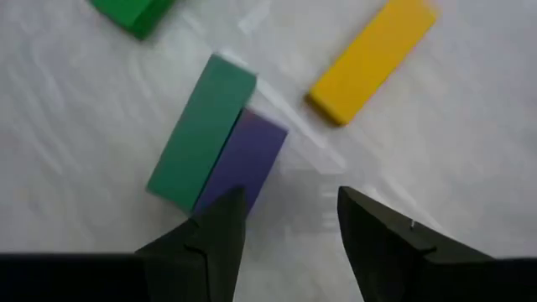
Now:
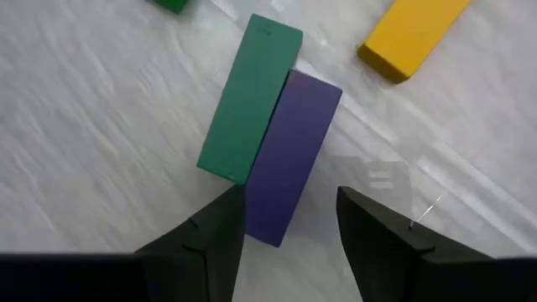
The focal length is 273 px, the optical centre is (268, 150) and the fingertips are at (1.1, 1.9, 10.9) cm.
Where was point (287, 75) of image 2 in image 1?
[239, 112]
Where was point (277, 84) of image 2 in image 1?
[229, 119]
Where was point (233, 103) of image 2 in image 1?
[187, 132]
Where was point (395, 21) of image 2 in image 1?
[337, 76]
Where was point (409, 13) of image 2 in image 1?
[349, 71]
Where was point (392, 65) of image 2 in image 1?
[334, 112]
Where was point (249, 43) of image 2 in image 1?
[206, 81]
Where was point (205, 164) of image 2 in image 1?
[154, 188]
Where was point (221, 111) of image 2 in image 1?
[175, 139]
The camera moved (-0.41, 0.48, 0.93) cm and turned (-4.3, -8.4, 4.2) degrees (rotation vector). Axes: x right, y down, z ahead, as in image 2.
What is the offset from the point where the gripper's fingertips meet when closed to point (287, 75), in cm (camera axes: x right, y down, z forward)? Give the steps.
In image 1: (239, 112)
Lens distortion: small
Without the rotation = (239, 112) rotated by (4.3, 8.4, -4.2) degrees = (276, 92)
Parallax in y = 92 − 75 = 17 px
Pixels from centre = 92 − 150 = -58 px
Depth = (focal length × move down − pixels from centre × move ahead) ÷ parallax = (273 × 0.48 − (-58) × 0.93) ÷ 17 = (131.04 − (-53.94)) ÷ 17 = 184.98 ÷ 17 = 10.9 cm
Right of the camera = (x − centre x) × depth ÷ focal length = (287 − 268) × 10.9 ÷ 273 = 0.8 cm
Down from the camera = (y − centre y) × depth ÷ focal length = (75 − 150) × 10.9 ÷ 273 = -3.0 cm
Offset = (right, down, depth) − fingertips = (0.8, -3.0, 10.9) − (1.1, 1.9, 10.9) = (-0.3, -4.9, 0.0) cm
Between the fingers? no
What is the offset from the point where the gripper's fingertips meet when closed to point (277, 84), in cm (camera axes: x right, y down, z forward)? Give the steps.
In image 1: (229, 119)
Lens distortion: small
Without the rotation = (229, 119) rotated by (4.3, 8.4, -4.2) degrees = (266, 100)
Parallax in y = 100 − 84 = 16 px
Pixels from centre = 100 − 150 = -50 px
Depth = (focal length × move down − pixels from centre × move ahead) ÷ parallax = (273 × 0.48 − (-50) × 0.93) ÷ 16 = (131.04 − (-46.5)) ÷ 16 = 177.54 ÷ 16 = 11.1 cm
Right of the camera = (x − centre x) × depth ÷ focal length = (277 − 268) × 11.1 ÷ 273 = 0.4 cm
Down from the camera = (y − centre y) × depth ÷ focal length = (84 − 150) × 11.1 ÷ 273 = -2.7 cm
Offset = (right, down, depth) − fingertips = (0.4, -2.7, 11.1) − (1.1, 1.9, 10.9) = (-0.7, -4.6, 0.2) cm
Between the fingers? no
